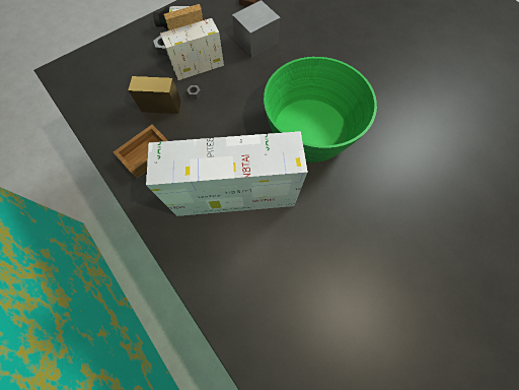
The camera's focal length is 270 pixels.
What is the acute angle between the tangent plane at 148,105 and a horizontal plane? 90°
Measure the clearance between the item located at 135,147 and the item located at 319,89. 194 mm
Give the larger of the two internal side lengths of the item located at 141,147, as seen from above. 77 mm
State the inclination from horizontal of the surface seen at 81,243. 90°
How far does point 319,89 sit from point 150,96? 347 mm
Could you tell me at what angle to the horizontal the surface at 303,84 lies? 75°
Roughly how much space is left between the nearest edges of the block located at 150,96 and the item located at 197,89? 21 mm
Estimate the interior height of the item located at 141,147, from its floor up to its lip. 20 mm
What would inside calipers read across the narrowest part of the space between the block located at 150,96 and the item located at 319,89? 187 mm
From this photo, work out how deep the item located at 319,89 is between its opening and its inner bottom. 89 mm
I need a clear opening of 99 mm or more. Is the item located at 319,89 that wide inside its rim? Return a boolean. true
